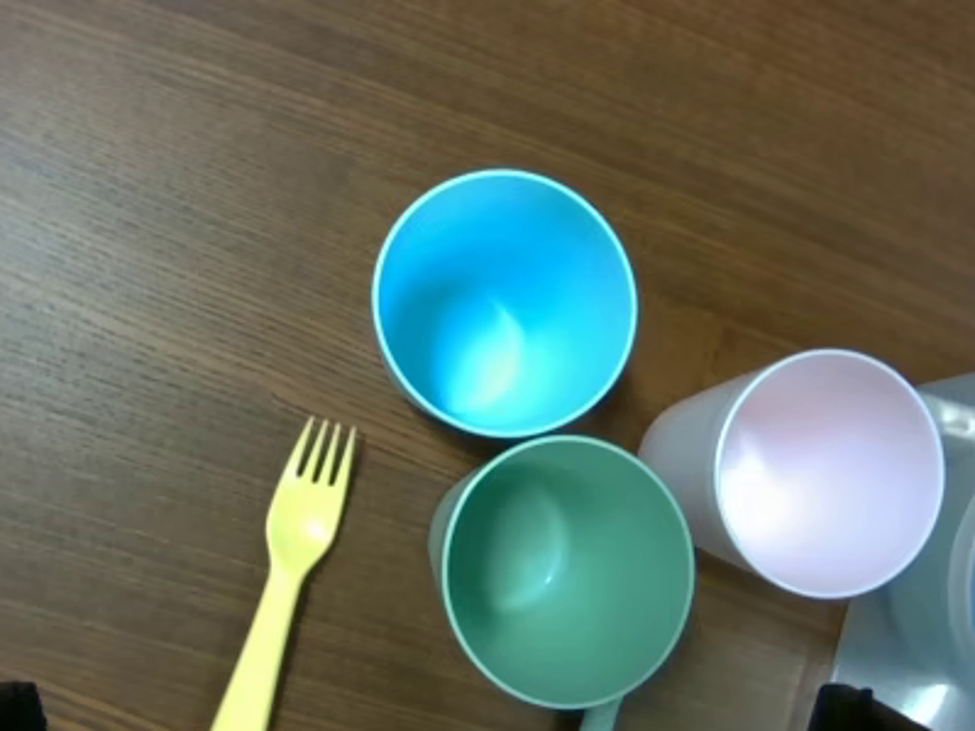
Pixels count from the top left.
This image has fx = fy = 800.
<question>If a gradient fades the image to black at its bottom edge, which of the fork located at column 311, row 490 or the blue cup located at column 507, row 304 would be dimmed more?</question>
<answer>the fork</answer>
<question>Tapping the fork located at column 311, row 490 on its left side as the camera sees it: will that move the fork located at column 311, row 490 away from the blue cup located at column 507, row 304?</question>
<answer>no</answer>
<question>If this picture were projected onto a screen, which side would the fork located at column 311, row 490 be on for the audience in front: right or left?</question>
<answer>left</answer>
